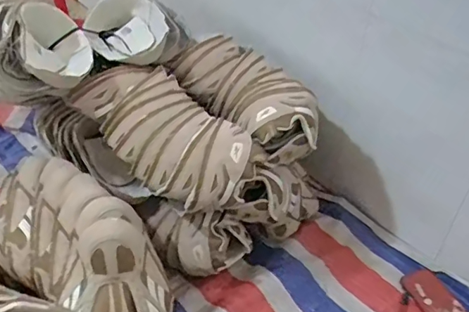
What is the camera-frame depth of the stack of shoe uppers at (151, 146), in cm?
81.5
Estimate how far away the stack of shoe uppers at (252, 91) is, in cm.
90.0
